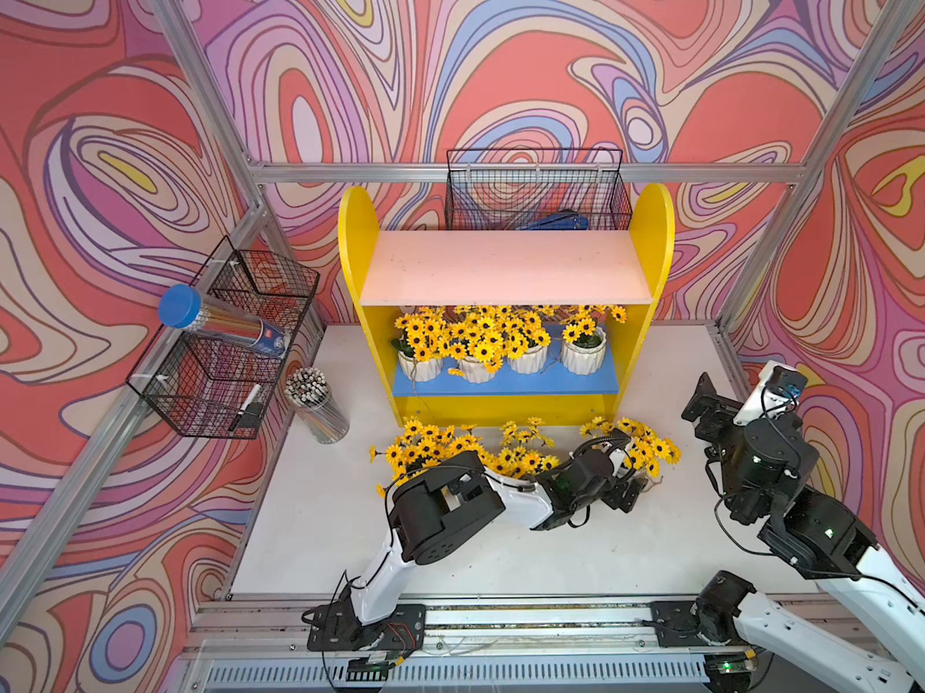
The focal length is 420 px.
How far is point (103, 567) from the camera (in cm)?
59.1
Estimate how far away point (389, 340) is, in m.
0.852
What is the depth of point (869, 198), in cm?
76.9
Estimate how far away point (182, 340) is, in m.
0.682
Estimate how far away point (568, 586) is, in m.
0.795
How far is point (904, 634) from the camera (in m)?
0.413
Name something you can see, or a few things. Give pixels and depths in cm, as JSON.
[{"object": "blue capped pencil tube", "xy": [182, 306], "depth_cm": 63.4}, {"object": "blue object in rear basket", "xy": [566, 220], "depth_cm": 90.4}]
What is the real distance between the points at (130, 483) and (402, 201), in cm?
73.2
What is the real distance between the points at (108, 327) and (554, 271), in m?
0.670
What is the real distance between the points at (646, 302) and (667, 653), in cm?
60.4
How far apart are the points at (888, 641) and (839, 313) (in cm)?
62.2
